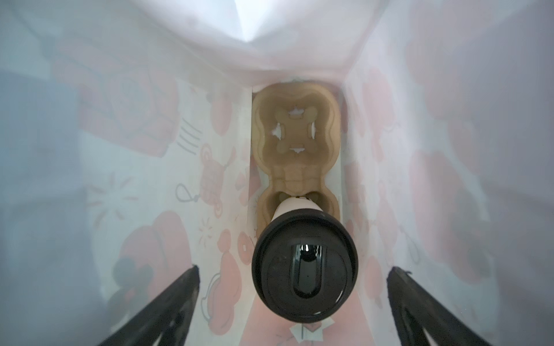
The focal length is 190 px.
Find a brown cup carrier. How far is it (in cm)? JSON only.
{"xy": [295, 109], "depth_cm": 25.6}
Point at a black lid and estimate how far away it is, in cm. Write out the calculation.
Position in the image: (304, 261)
Endpoints: (263, 231), (345, 299)
Size in the image = √((345 − 263)² + (299 − 231)²) = 107 px
True size ≈ 8.1 cm
Depth = focal length × true size ÷ size in the image = 190 × 8.1 ÷ 107 = 14.4 cm
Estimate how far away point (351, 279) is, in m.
0.150
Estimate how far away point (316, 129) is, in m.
0.255
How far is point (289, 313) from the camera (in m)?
0.153
